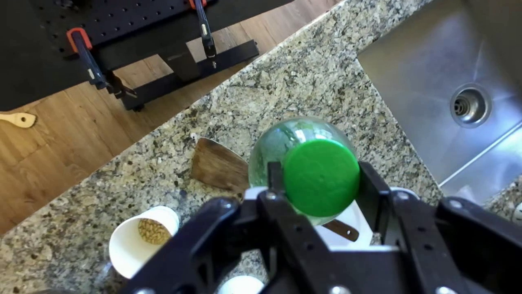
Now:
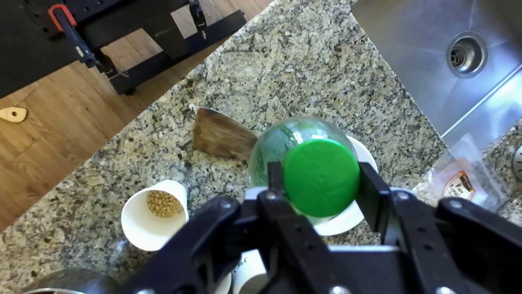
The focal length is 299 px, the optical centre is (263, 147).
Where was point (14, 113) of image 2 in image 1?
[23, 119]
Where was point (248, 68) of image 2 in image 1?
[252, 103]
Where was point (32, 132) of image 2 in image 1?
[38, 139]
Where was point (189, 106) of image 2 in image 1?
[190, 135]
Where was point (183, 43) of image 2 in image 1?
[194, 67]
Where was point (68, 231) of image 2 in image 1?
[56, 249]
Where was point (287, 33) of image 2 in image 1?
[293, 73]
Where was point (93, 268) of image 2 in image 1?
[76, 290]
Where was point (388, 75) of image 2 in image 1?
[390, 122]
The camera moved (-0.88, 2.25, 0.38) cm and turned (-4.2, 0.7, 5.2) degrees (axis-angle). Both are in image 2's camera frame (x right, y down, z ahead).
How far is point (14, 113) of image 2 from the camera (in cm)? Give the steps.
Match in image 1: (23, 119)
Lens distortion: small
With the camera's turn undone = (23, 119) rotated by (4.2, -0.7, -5.2) degrees = (13, 119)
Shift in y = 119 − 113 = 6 px, too small to triangulate
Depth by eye ≈ 128.6 cm
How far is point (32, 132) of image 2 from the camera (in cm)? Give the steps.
Match in image 1: (38, 139)
Lens distortion: small
With the camera's turn undone = (38, 139) rotated by (4.2, -0.7, -5.2) degrees = (31, 138)
Shift in y = 138 − 132 = 6 px, too small to triangulate
Depth by eye ≈ 130.6 cm
